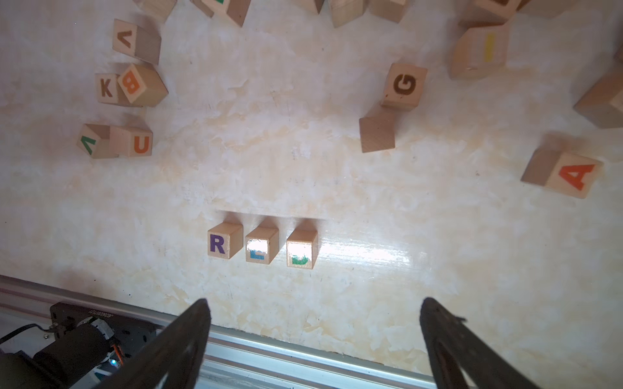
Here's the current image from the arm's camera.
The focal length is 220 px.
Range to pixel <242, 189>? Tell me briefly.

Estimated at 266 mm.

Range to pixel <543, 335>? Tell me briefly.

Estimated at 223 mm.

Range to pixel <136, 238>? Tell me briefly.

Estimated at 310 mm.

